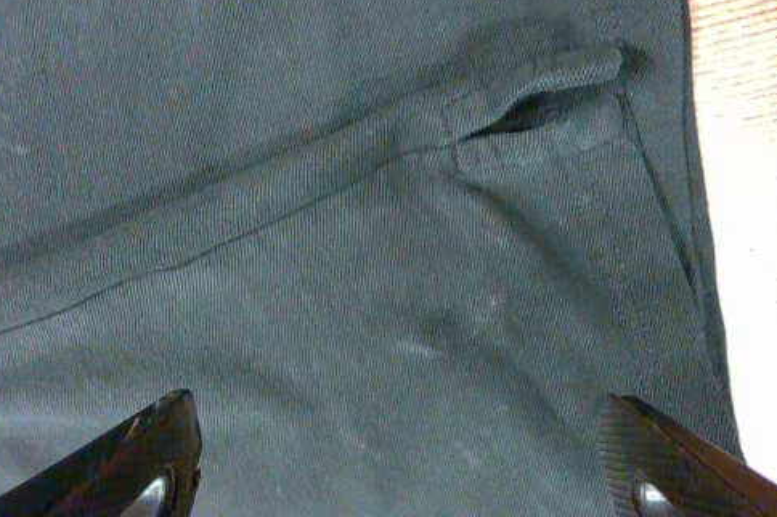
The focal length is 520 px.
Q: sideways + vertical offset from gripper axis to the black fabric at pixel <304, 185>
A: Move the gripper 3.0 cm to the left and 2.2 cm up.
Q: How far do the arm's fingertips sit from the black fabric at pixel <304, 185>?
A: Something like 7.3 cm.
